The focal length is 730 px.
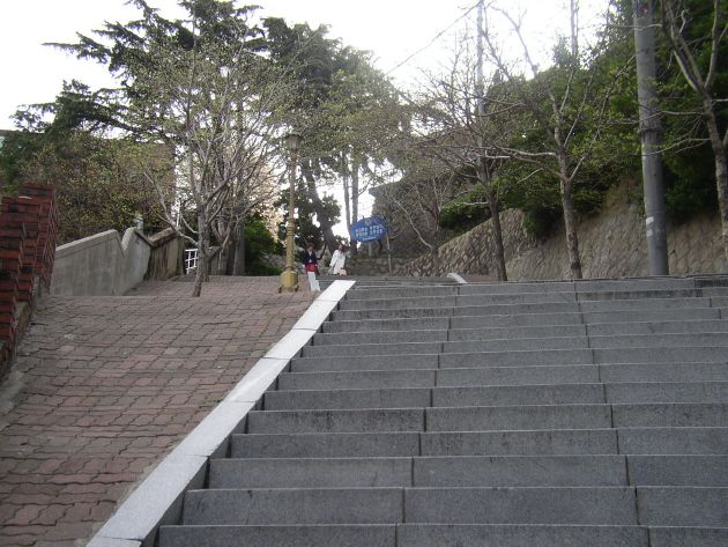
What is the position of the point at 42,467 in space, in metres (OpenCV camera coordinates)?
(-2.31, 1.39, 5.23)

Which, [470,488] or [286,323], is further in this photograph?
[286,323]

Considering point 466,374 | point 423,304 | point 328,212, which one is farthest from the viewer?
point 328,212

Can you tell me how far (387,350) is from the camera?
294 inches

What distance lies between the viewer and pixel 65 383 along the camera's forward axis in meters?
7.04

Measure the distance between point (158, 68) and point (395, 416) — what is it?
611 inches

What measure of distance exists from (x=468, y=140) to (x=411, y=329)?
898 centimetres

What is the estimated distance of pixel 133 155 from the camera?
1884 cm

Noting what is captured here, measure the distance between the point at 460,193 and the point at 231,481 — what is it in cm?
1907

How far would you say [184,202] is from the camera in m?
23.1

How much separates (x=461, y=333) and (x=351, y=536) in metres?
4.05

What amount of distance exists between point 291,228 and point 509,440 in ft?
27.6

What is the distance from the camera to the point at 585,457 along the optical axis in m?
4.65

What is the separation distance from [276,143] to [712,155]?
11.2 meters

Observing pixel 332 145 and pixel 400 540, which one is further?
pixel 332 145

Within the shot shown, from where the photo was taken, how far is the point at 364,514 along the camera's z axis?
4.41 metres

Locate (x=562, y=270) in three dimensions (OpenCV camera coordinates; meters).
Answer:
(5.41, -0.09, 19.92)

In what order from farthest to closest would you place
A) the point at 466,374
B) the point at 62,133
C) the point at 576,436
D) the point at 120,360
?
the point at 62,133 → the point at 120,360 → the point at 466,374 → the point at 576,436

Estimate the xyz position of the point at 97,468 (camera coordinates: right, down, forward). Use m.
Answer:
(-1.90, 1.39, 5.20)

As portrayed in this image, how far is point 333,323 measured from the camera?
866cm

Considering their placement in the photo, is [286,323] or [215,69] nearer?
[286,323]

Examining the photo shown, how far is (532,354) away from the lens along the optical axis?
6887mm

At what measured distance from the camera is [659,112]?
34.4ft
